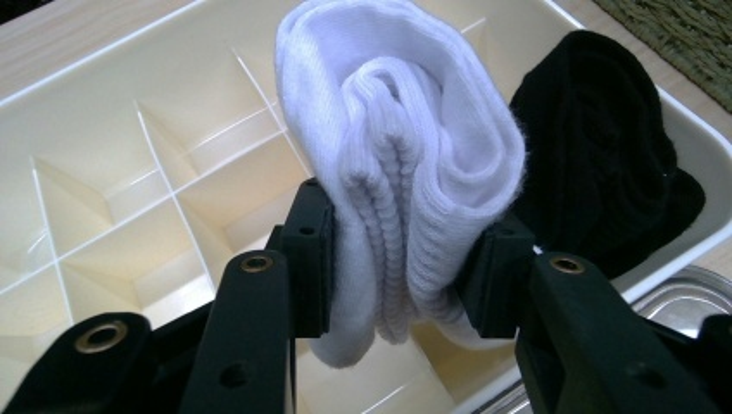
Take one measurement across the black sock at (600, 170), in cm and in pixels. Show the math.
Real span ≈ 7.2 cm
Edge pixels: (529, 73), (657, 247)
Apparent span = √((657 - 529)² + (247 - 73)²) = 216 px
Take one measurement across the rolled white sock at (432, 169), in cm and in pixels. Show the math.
Real span ≈ 4.8 cm
Edge pixels: (321, 184), (525, 157)
Apparent span = √((525 - 321)² + (184 - 157)²) = 206 px
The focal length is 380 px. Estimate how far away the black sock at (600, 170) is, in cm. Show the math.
Depth = focal length × real span / apparent span = 380 × 7.2 / 216 = 12.7 cm
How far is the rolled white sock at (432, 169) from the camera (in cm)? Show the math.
Depth = focal length × real span / apparent span = 380 × 4.8 / 206 = 8.9 cm
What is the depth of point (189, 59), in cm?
19.0
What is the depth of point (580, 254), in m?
0.126
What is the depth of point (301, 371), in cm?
17.6
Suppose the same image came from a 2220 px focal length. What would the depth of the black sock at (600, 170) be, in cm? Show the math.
Depth = focal length × real span / apparent span = 2220 × 7.2 / 216 = 74.0 cm
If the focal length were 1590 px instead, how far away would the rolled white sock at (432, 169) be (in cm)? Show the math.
Depth = focal length × real span / apparent span = 1590 × 4.8 / 206 = 37.0 cm
